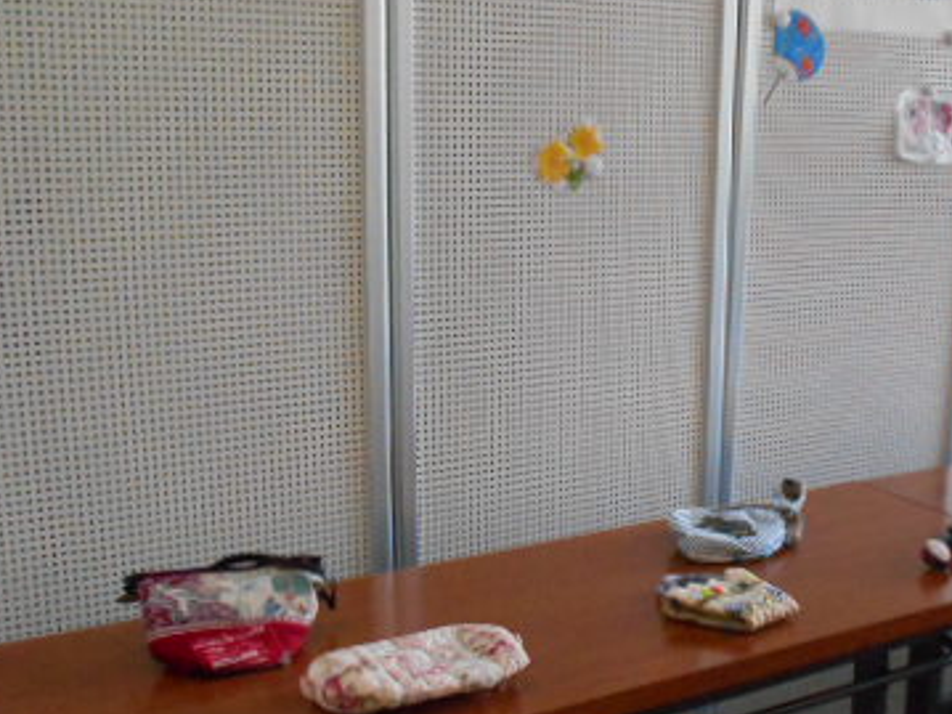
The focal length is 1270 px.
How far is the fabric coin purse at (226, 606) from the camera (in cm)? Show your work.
Opposite edges: (119, 599), (327, 571)
Physical size ≈ 23.4 cm
Size in the image = √((327 - 119)² + (599 - 571)²) = 210 px
Distance from the camera = focal length × physical size / size in the image = 1270 × 23.4 / 210 = 141.5 cm
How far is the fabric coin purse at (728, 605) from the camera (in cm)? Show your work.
Opposite edges: (656, 593), (799, 605)
Physical size ≈ 17.9 cm
Size in the image = √((799 - 656)² + (605 - 593)²) = 144 px
Distance from the camera = focal length × physical size / size in the image = 1270 × 17.9 / 144 = 157.9 cm
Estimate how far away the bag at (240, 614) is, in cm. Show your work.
Opposite edges: (119, 599), (327, 571)
Physical size ≈ 23.4 cm
Size in the image = √((327 - 119)² + (599 - 571)²) = 210 px
Distance from the camera = focal length × physical size / size in the image = 1270 × 23.4 / 210 = 141.5 cm
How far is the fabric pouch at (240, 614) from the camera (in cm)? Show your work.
Opposite edges: (145, 632), (336, 595)
Physical size ≈ 21.7 cm
Size in the image = √((336 - 145)² + (632 - 595)²) = 195 px
Distance from the camera = focal length × physical size / size in the image = 1270 × 21.7 / 195 = 141.3 cm
